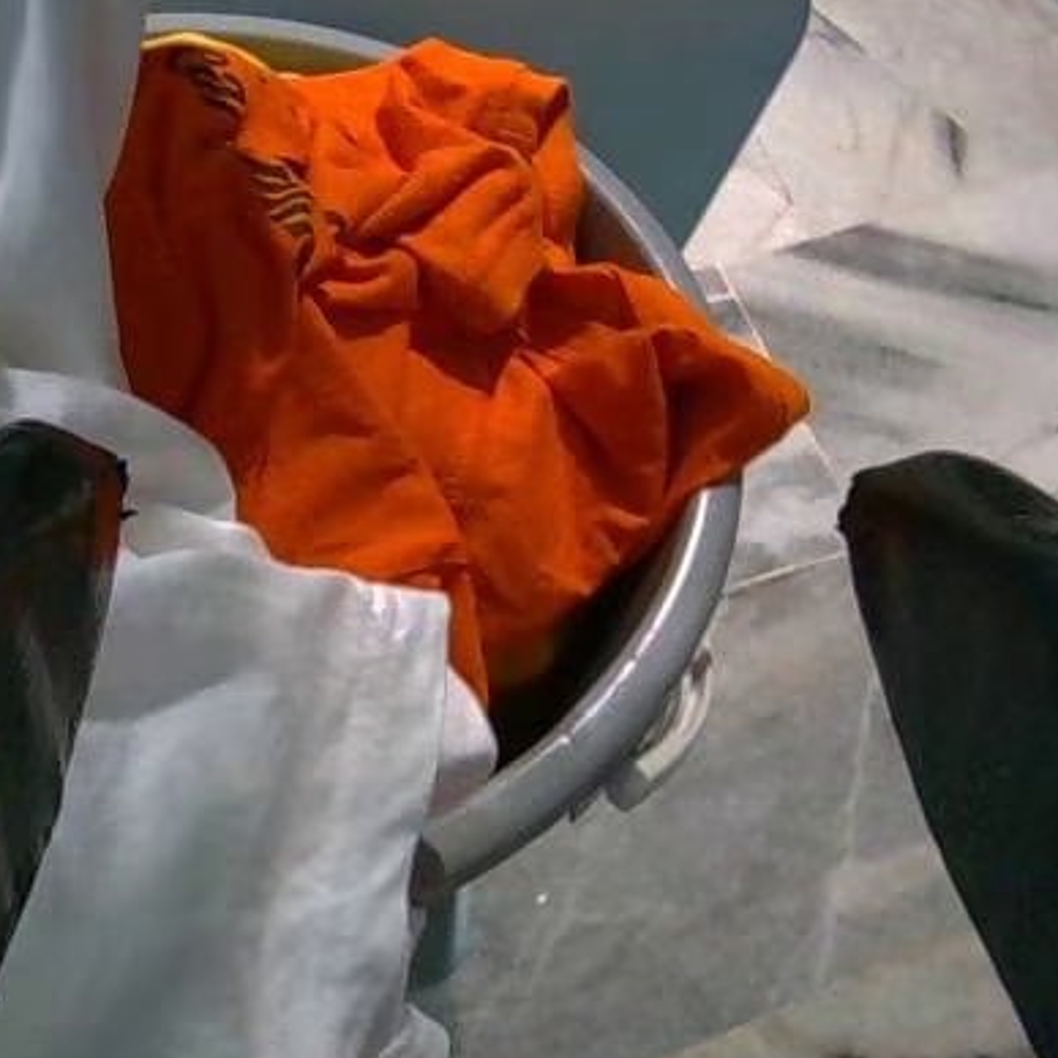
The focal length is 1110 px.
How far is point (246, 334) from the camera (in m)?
0.280
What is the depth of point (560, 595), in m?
0.308
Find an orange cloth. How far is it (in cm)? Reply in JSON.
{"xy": [464, 413], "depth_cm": 31.6}
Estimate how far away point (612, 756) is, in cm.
26.6
